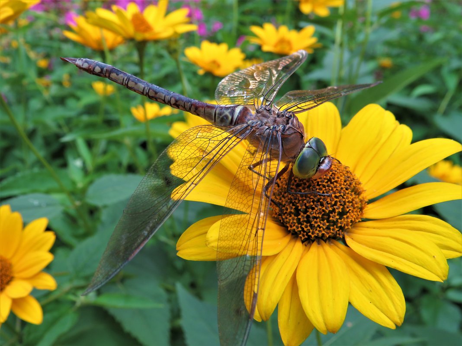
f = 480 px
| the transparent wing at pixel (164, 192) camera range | 103 mm |
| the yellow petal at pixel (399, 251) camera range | 93 mm |
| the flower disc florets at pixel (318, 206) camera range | 108 mm |
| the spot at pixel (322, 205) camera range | 109 mm |
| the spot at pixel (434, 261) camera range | 90 mm |
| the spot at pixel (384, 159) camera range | 112 mm |
